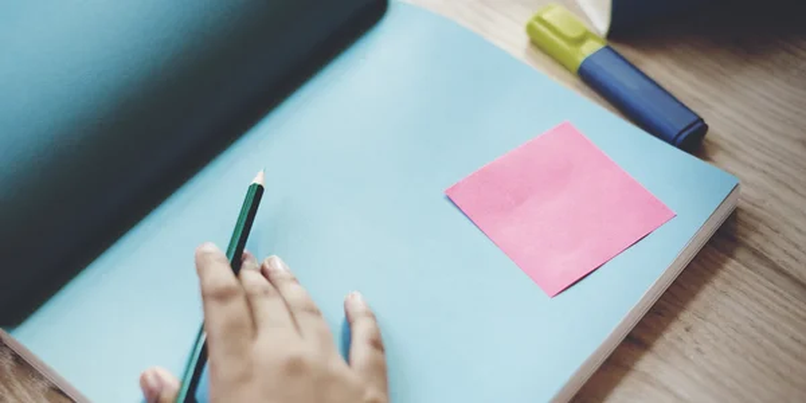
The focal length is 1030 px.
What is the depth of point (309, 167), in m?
0.489
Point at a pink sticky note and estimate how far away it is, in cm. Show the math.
Pixel: (559, 206)
Edges: (446, 192), (672, 216)
Apparent span = √((672 − 446)² + (216 − 192)²) = 227 px
Physical span ≈ 10.5 cm
Depth = focal length × physical span / apparent span = 1030 × 10.5 / 227 = 47.6 cm
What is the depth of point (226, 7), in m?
0.482
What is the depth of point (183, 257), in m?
0.464
